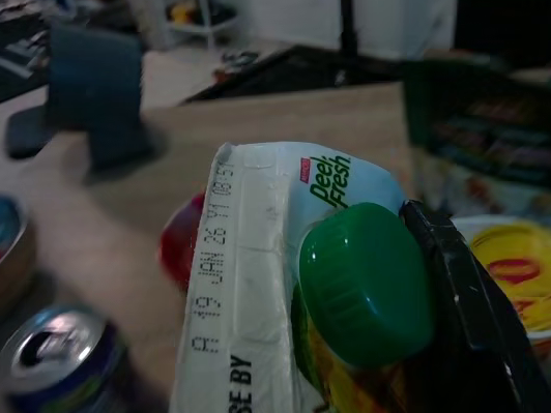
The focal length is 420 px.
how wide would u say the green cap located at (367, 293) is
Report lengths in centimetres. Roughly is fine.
Around 2cm.
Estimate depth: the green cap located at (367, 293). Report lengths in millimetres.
Around 63mm.
